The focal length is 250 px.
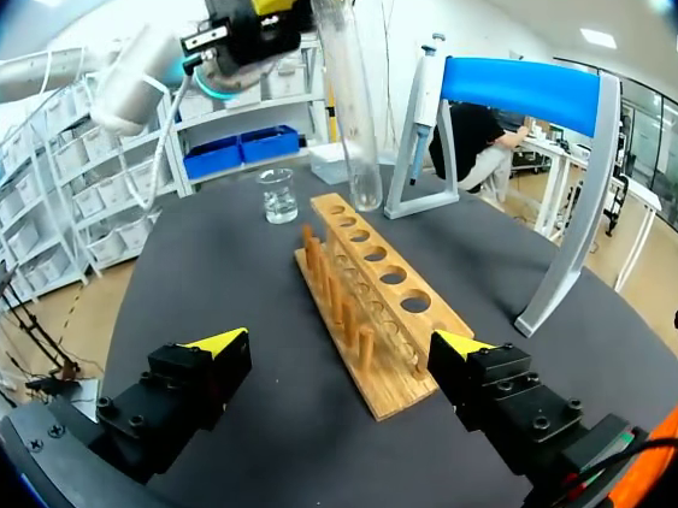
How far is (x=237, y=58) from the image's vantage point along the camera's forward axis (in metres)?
0.143

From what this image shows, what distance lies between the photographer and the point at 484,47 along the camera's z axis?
2164 mm

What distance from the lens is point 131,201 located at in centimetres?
142.2

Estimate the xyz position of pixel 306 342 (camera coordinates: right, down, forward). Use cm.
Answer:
(-3.3, 8.9, 24.3)

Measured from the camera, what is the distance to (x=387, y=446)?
15.3 cm

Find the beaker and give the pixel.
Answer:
(276, 193)

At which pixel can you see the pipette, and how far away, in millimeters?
(422, 94), 273 millimeters

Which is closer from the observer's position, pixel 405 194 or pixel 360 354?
pixel 360 354

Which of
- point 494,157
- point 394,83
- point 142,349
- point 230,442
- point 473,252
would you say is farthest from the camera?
point 394,83

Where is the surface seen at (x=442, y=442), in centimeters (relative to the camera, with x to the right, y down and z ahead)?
(8.1, 15.0, 14.7)

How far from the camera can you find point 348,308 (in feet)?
0.625

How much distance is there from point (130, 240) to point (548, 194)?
124.92 inches

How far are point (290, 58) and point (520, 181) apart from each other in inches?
112.17

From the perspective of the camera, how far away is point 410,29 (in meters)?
1.853

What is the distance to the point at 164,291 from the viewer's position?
12.27 inches

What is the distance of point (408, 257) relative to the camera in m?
0.338

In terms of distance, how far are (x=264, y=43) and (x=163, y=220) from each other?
53.6cm

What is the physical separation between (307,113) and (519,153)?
247.5cm

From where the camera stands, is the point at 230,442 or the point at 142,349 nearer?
the point at 230,442
